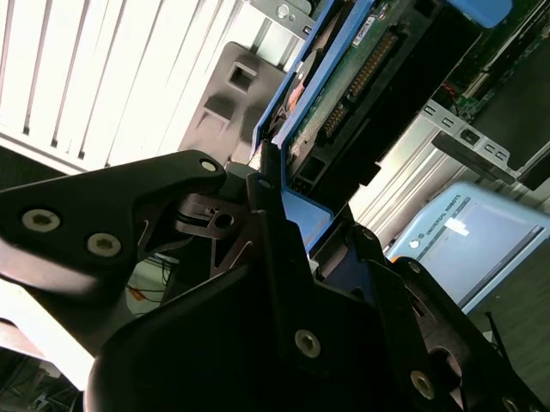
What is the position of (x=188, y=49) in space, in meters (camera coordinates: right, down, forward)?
(-0.109, -0.197, 0.433)

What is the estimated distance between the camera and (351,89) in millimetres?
126

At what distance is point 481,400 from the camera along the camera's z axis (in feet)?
0.287

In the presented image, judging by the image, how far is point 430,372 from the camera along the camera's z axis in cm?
7.7

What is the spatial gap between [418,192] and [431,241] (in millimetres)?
82

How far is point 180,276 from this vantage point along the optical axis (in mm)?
1324

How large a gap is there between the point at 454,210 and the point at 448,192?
3.6 cm

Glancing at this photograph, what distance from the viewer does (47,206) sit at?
0.235 ft

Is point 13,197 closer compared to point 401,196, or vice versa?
point 13,197

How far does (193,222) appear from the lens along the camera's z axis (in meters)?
0.109

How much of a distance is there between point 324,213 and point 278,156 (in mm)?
31

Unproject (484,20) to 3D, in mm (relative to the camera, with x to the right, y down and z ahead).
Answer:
(68, -59, 108)

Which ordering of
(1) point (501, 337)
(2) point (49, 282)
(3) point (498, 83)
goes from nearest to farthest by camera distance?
(2) point (49, 282), (3) point (498, 83), (1) point (501, 337)

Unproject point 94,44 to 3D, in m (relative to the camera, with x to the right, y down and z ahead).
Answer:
(-0.230, -0.204, 0.430)

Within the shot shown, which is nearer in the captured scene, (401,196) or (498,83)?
(498,83)

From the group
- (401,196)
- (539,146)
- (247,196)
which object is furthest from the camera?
(401,196)

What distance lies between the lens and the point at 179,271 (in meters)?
1.336

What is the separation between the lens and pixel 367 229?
13.8cm

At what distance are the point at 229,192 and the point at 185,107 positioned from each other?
0.396 meters

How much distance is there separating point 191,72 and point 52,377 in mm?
2311

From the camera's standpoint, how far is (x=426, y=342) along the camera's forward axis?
0.110 metres

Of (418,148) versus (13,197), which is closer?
(13,197)

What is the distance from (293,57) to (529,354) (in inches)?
94.22
